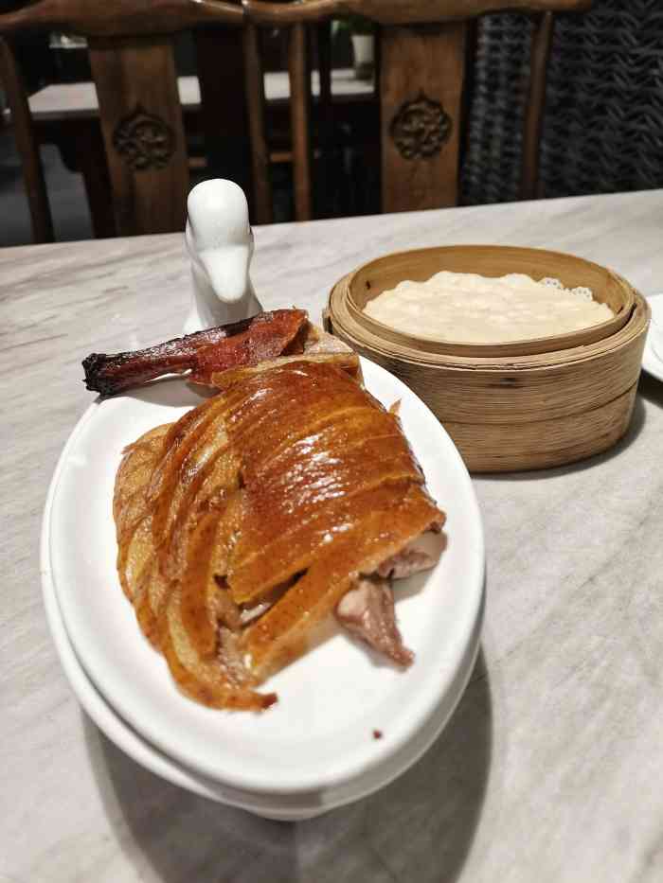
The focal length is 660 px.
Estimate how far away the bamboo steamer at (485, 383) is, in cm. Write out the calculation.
Edges: (324, 326), (649, 326)
Physical size ~ 21.1 cm
Size in the image = 649 - 324 = 325 px
Depth = focal length * physical size / size in the image = 660 * 21.1 / 325 = 42.8 cm
